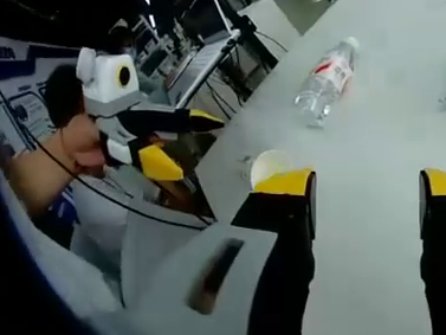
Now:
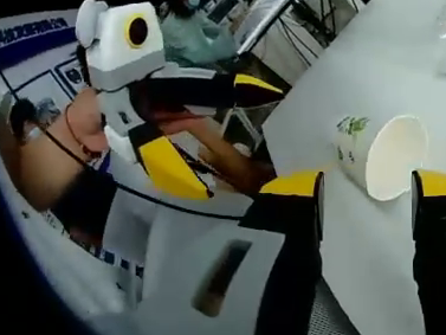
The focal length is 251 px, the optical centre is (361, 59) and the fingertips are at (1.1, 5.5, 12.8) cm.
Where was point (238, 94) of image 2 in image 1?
[192, 124]
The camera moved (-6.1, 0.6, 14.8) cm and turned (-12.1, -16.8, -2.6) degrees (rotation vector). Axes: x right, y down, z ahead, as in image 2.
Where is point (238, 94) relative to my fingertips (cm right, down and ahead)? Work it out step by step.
In image 1: (192, 124)
Lens distortion: too large to triangulate
Depth ≈ 20.0 cm
Right of the camera ≈ -10.9 cm
Down from the camera ≈ 3.0 cm
From the fingertips = (right, down, depth) - fingertips = (-10.9, 3.0, 20.0) - (1.1, 5.5, 12.8) = (-12.0, -2.5, 7.2) cm
Is that point where the fingertips would close? no
